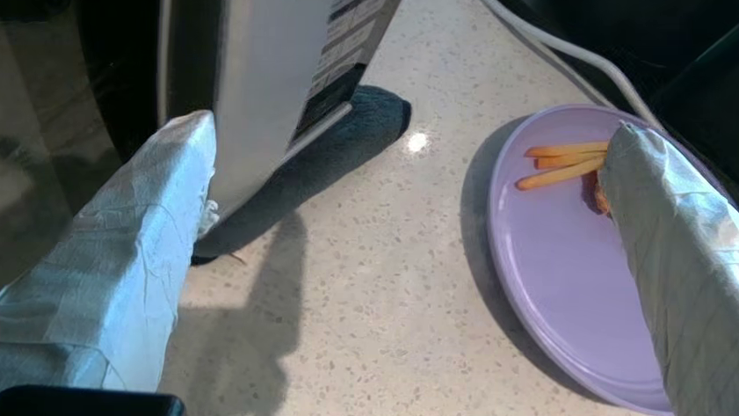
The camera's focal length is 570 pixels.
**Who's closer to the camera, the curved silver handle @ column 265, row 23 or pixel column 505, row 134?
(A) pixel column 505, row 134 (B) the curved silver handle @ column 265, row 23**
(B)

**what's the real distance the curved silver handle @ column 265, row 23 to pixel column 487, row 201
(A) 58 cm (B) 27 cm**
(B)

**Say which is more distant from the camera: pixel column 228, row 61 or pixel column 472, row 390.
(A) pixel column 228, row 61 (B) pixel column 472, row 390**
(B)

**how far pixel column 472, row 390 from pixel column 266, row 84
(A) 45 cm (B) 23 cm (C) 87 cm (D) 170 cm**
(B)

**Pixel column 633, row 109 and pixel column 487, row 201: which one is nearer to the camera?
(A) pixel column 487, row 201 (B) pixel column 633, row 109**
(A)

**Is pixel column 266, row 84 less than 9 cm from the camera?
(A) No (B) Yes**
(A)

**I need to know: is pixel column 566, row 208 over 90 cm from the camera?
(A) Yes (B) No**
(B)

**I want to know how far pixel column 633, row 109 is from pixel column 566, row 208.
(A) 17 cm (B) 11 cm**
(B)

